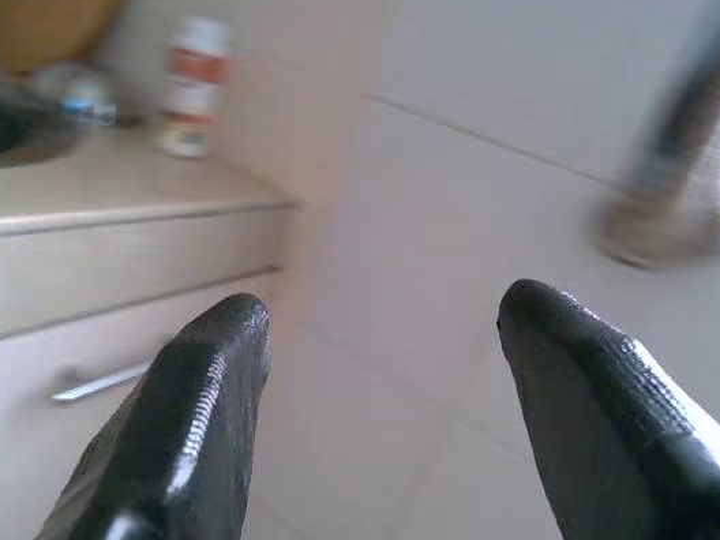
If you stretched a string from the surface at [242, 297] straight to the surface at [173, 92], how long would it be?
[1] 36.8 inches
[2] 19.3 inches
2
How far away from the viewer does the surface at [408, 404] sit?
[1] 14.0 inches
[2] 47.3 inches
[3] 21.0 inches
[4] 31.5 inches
3
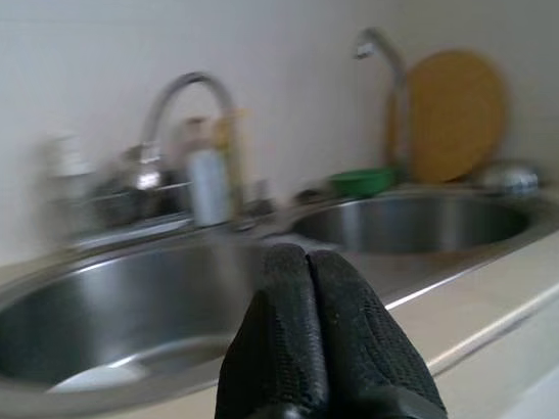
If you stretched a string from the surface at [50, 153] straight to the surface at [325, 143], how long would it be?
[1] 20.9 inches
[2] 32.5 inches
1
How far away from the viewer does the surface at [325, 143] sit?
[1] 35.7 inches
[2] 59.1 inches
1
